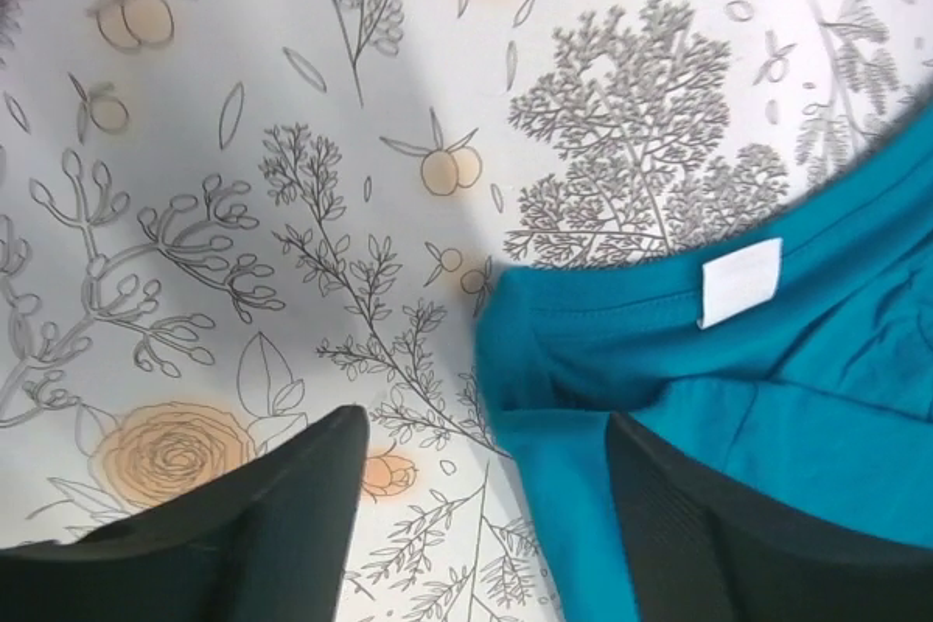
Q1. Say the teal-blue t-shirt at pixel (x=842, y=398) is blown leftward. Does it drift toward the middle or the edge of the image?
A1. the middle

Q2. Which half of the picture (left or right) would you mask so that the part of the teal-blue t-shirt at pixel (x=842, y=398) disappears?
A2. right

